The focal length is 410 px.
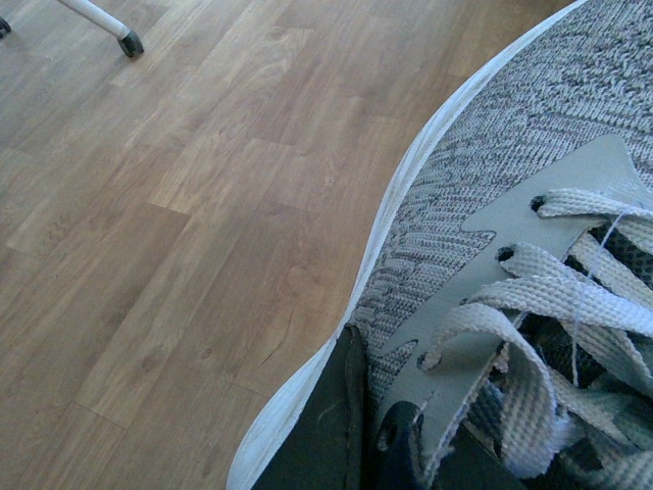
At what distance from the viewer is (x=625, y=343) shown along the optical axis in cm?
6.5

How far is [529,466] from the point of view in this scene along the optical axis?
6.8cm

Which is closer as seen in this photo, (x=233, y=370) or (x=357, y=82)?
(x=233, y=370)

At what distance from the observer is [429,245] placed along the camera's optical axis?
0.299ft

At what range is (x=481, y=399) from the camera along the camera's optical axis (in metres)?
0.071

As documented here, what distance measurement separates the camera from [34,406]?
24.20 inches

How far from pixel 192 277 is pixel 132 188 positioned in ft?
0.897

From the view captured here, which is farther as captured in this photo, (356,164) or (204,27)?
(204,27)

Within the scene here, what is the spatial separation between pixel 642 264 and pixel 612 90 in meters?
0.045

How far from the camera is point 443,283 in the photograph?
8.1cm

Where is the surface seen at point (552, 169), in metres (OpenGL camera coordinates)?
(0.047, 0.017, -0.085)

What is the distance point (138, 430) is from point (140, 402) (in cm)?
3.7

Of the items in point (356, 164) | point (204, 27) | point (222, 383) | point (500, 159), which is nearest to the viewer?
point (500, 159)

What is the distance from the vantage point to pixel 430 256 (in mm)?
89

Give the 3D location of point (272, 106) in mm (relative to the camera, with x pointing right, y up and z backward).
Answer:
(-112, 301, -852)

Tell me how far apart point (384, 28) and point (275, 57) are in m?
0.249

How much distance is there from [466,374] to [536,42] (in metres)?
0.102

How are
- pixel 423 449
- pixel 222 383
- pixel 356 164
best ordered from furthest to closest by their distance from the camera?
pixel 356 164 → pixel 222 383 → pixel 423 449

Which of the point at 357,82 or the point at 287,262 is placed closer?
the point at 287,262

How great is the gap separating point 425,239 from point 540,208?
25 millimetres

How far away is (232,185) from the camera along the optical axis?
2.514ft

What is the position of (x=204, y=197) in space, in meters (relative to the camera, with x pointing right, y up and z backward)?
(-0.229, 0.100, -0.766)

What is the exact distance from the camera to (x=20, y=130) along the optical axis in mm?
966
